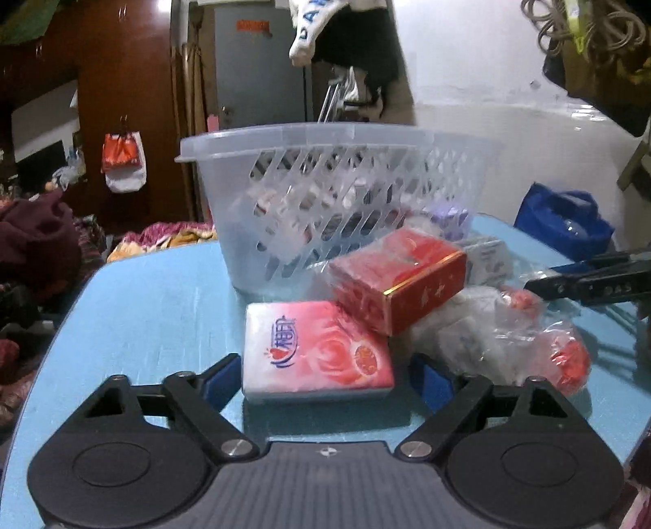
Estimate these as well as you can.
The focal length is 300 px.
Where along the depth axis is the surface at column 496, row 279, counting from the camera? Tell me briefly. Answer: 0.185 m from the camera.
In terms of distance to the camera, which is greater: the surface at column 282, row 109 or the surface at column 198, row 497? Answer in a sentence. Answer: The surface at column 282, row 109 lies farther out.
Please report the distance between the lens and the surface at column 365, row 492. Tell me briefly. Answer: Approximately 0.048 m.
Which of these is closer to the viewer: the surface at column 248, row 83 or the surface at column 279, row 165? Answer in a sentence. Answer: The closer one is the surface at column 279, row 165.
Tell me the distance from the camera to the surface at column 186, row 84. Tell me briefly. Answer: Depth: 1.894 m.
